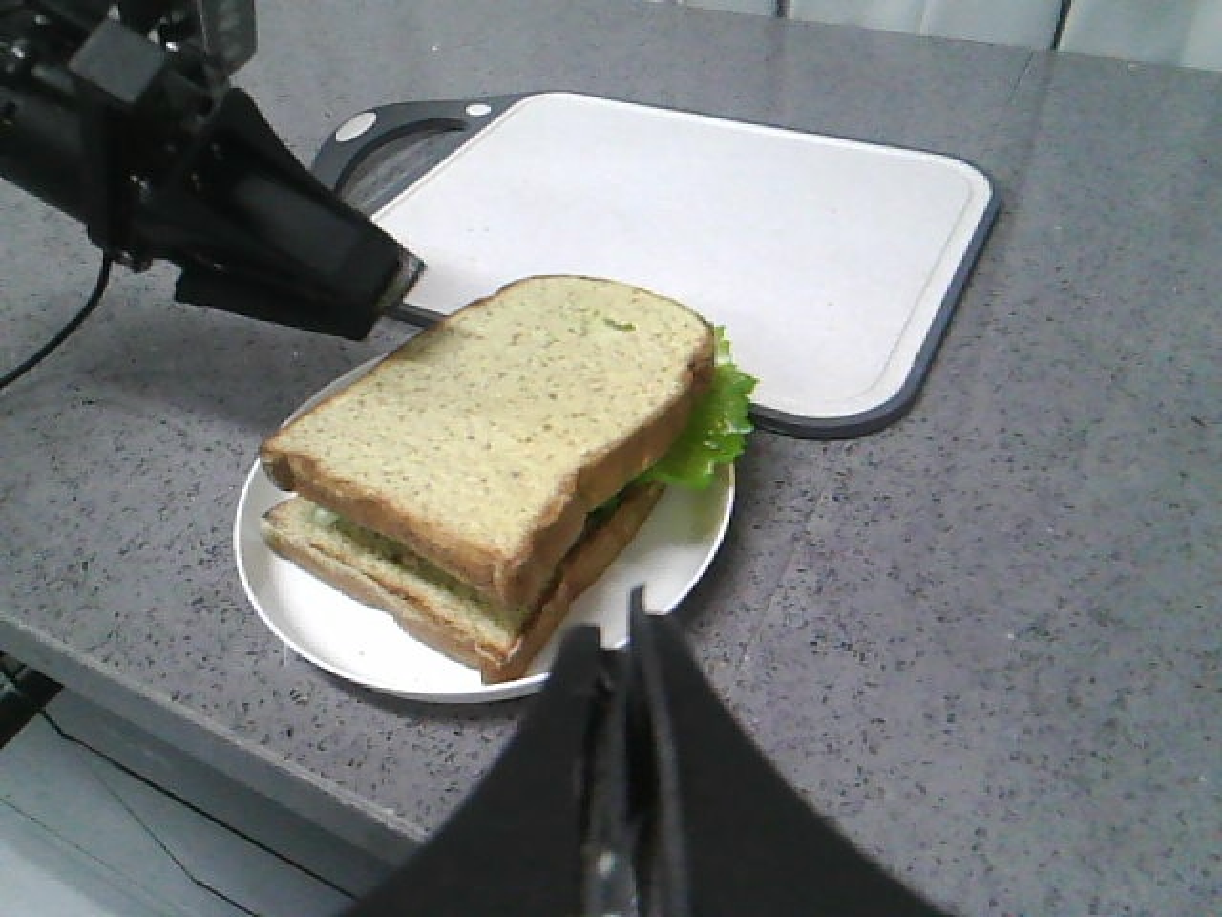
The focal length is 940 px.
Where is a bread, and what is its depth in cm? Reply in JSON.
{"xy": [464, 463], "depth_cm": 29.6}
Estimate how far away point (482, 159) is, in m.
0.567
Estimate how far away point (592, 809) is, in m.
0.076
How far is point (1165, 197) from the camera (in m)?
0.504
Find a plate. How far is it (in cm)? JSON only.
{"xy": [350, 639], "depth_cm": 32.4}
